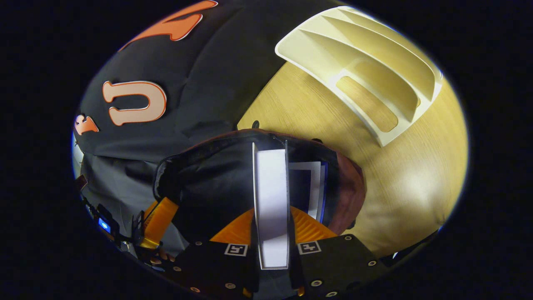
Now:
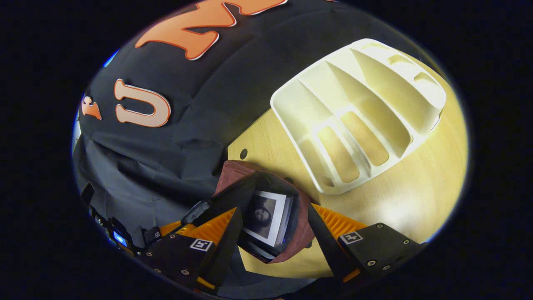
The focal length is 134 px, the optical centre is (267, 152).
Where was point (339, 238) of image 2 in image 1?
on the gripper
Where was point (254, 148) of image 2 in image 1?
[265, 117]
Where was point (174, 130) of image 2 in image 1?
[175, 118]
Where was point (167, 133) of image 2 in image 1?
[168, 123]
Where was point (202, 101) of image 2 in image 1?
[199, 78]
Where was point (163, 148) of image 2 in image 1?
[169, 141]
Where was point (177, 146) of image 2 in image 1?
[183, 135]
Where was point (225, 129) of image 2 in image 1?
[230, 105]
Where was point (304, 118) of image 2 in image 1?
[316, 67]
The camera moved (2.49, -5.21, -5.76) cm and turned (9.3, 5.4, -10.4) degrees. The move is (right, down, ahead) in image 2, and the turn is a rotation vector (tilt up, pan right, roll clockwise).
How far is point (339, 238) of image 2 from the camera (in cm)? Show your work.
In image 1: it moves with the camera, so can't triangulate
Estimated depth ≈ 6.6 cm
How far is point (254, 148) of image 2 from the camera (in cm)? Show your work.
In image 1: (265, 117)
Lens distortion: too large to triangulate
Estimated depth ≈ 57.6 cm
